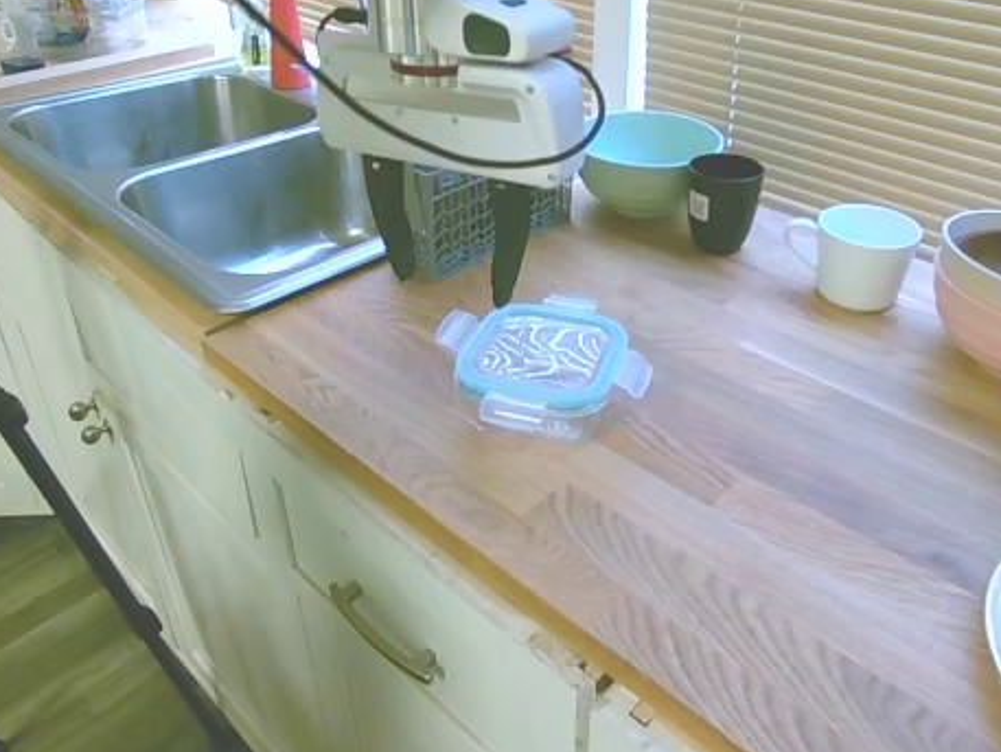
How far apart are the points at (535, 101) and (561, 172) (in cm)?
4.6
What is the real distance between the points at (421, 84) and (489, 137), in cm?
5.9
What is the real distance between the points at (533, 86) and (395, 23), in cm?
9.2
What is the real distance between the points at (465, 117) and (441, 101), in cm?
2.1
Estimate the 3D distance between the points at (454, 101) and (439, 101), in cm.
1.2
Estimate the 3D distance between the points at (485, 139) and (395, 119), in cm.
7.2
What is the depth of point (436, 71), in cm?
52.5
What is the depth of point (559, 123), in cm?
50.6
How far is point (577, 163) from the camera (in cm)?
53.0
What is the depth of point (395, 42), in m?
0.51
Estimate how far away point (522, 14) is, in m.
0.50
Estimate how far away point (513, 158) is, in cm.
53.1
